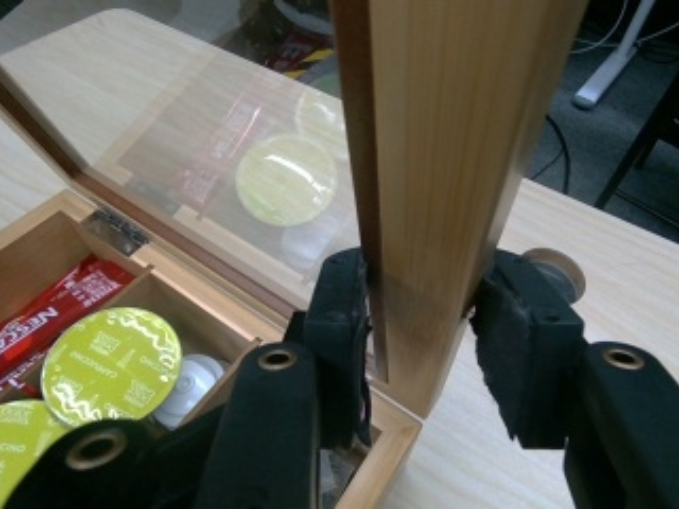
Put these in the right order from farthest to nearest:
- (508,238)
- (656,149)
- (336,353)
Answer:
(656,149) → (508,238) → (336,353)

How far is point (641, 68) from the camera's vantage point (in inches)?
63.53

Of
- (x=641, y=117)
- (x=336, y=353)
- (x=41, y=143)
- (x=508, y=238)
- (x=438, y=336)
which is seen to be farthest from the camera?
(x=641, y=117)

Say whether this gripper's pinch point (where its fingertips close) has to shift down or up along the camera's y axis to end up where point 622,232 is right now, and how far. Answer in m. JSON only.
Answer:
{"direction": "up", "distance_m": 0.024}

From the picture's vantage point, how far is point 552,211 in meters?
0.353

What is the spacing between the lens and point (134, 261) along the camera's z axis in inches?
9.33

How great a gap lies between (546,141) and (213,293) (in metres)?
1.396

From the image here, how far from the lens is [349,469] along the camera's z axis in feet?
0.633

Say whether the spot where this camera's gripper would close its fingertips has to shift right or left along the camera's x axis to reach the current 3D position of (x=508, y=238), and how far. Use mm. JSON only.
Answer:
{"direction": "right", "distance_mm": 108}

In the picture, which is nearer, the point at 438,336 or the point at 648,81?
the point at 438,336

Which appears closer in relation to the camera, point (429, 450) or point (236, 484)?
point (236, 484)

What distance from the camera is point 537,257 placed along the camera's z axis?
1.078ft

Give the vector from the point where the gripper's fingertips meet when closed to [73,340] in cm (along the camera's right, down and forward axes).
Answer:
(-13.3, 3.1, 9.7)

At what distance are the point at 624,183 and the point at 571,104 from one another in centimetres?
36.7

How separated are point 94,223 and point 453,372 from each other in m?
0.217

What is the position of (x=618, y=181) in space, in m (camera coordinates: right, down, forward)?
(0.612, -0.161, 0.955)

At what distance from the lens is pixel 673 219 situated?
118.3 cm

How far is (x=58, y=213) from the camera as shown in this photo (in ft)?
0.845

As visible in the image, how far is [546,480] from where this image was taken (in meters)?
0.238

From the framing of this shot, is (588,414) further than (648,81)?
No

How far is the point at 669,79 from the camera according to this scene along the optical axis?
5.182 feet

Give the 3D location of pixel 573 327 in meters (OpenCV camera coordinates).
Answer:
(0.037, 0.011, 0.069)

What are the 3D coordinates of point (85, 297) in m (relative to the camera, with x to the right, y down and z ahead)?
(-0.129, 0.022, 0.248)

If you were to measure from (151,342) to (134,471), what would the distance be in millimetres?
168

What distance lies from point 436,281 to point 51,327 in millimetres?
221

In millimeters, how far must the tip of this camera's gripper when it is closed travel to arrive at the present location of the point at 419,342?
16

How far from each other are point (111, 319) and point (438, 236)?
18.6cm
